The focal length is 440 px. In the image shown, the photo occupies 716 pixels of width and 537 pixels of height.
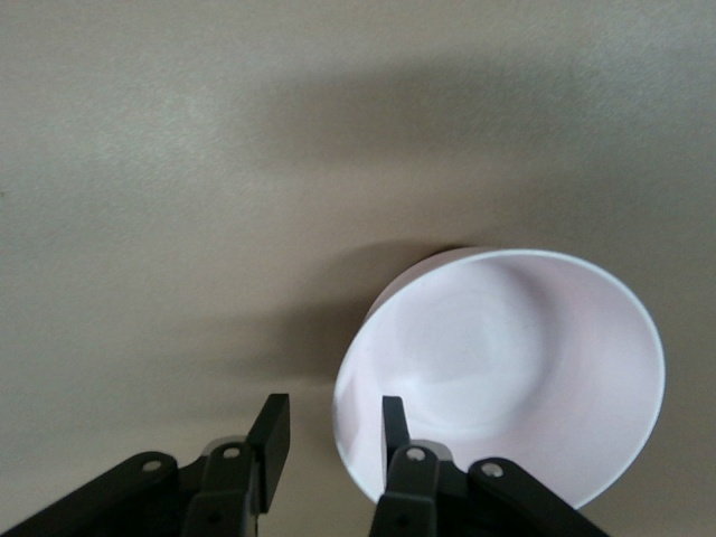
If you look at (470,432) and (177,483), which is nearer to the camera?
(177,483)

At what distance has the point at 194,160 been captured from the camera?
163 millimetres

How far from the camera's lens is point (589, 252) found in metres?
0.185

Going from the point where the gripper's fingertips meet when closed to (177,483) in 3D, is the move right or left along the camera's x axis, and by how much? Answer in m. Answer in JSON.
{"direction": "left", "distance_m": 0.037}

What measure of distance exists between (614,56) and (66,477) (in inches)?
11.70

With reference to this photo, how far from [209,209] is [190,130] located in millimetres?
30

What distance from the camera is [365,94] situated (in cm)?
16.0

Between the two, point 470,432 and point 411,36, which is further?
point 470,432

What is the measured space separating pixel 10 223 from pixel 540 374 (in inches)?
9.09

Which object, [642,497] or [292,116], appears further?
[642,497]

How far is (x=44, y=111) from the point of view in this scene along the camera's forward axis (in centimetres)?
15.5

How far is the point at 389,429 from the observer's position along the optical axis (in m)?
0.135

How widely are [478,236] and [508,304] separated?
34 millimetres

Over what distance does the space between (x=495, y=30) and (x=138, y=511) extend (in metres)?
0.183

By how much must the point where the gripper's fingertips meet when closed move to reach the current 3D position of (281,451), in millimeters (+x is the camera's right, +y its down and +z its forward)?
(-18, 0, -13)

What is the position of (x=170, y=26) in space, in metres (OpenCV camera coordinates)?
(-0.066, -0.086, 0.149)

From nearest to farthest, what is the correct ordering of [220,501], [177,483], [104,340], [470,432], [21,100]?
1. [220,501]
2. [177,483]
3. [21,100]
4. [104,340]
5. [470,432]

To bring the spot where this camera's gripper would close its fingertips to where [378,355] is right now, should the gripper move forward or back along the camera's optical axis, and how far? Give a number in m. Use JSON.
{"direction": "forward", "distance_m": 0.027}

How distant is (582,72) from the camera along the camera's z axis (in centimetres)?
16.1

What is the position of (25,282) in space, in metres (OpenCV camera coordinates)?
(-0.137, 0.004, 0.174)

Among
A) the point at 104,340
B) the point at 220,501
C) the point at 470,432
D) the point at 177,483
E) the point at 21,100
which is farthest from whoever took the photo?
the point at 470,432

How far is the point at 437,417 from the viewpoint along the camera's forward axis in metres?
0.204

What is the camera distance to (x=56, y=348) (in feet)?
0.604

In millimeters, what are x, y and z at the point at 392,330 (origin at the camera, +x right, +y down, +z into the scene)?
(13, 25, 188)

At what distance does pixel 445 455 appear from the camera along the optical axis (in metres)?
0.150

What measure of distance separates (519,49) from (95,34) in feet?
0.492

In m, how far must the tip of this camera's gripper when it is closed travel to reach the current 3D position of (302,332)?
0.046
